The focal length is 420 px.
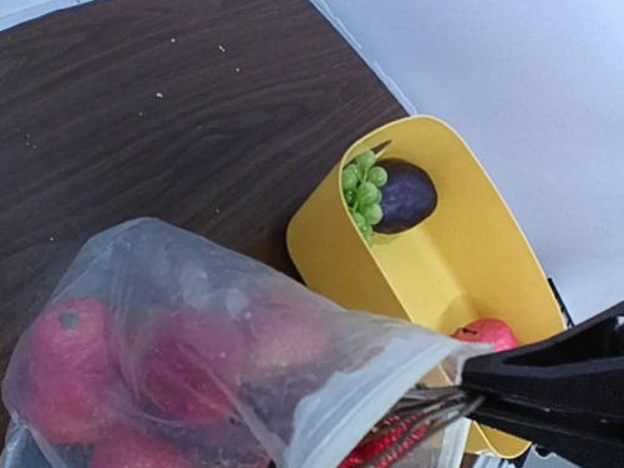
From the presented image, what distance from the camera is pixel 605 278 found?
0.57 m

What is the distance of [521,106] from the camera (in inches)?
20.96

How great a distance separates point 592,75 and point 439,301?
370 mm

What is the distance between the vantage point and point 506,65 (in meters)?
0.52

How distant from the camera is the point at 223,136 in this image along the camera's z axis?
15.99 inches

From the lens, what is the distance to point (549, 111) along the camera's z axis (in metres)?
0.51

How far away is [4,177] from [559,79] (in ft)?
2.12

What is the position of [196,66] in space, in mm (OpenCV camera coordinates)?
(-124, -184, 422)

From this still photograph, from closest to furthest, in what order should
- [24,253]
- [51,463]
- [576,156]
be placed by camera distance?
[51,463] < [24,253] < [576,156]

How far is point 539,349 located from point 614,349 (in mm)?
30

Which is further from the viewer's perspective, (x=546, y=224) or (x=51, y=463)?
(x=546, y=224)

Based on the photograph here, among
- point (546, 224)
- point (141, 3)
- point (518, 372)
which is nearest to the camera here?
point (518, 372)

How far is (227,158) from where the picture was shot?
40.0cm

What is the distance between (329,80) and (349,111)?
50 mm

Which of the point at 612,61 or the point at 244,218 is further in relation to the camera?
the point at 612,61

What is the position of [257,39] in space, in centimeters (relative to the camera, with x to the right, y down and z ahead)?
(-6.7, -24.7, 48.8)

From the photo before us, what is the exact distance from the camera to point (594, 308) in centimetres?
59.9

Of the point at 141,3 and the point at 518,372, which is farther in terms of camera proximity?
the point at 141,3

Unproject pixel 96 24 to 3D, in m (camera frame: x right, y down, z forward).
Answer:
(-0.230, -0.232, 0.376)

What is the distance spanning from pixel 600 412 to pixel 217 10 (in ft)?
1.79

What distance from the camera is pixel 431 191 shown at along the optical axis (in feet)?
1.41

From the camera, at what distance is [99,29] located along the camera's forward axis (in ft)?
1.23

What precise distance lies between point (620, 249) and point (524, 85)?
0.29 m
